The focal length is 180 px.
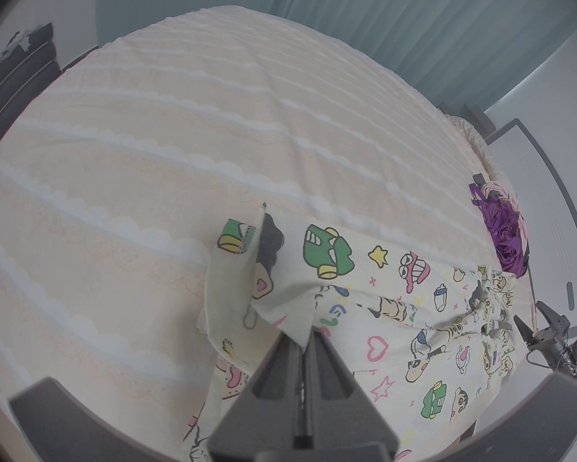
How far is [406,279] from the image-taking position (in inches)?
6.33

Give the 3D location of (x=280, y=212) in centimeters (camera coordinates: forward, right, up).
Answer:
(14.4, -0.6, 1.5)

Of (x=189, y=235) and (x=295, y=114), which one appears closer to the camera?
(x=189, y=235)

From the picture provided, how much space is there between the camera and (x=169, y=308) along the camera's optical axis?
10.0 centimetres

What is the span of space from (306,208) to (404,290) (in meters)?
0.127

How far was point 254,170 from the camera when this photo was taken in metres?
0.161

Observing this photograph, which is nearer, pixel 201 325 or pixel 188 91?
pixel 201 325

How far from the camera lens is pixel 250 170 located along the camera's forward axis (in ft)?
0.522

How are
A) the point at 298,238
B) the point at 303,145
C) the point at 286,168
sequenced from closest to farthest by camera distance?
the point at 298,238
the point at 286,168
the point at 303,145

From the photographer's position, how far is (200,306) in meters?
0.107

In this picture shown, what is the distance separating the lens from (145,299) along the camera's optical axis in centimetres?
9.7

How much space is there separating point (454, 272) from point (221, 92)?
0.394 meters

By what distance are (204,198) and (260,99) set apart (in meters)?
0.165

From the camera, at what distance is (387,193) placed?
0.214 metres

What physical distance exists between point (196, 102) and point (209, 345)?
0.783ft

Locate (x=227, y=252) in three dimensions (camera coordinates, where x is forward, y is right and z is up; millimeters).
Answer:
(119, -41, -14)

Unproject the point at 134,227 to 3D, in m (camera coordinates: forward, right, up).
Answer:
(0.111, -0.111, 0.003)

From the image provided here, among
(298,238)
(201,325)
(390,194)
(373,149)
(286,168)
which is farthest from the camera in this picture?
(373,149)

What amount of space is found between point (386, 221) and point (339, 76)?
1.274 feet

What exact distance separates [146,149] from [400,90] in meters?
0.871

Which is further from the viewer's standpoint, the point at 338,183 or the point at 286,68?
the point at 286,68

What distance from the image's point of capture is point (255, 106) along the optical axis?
0.654 feet

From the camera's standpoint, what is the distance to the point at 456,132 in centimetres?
72.7
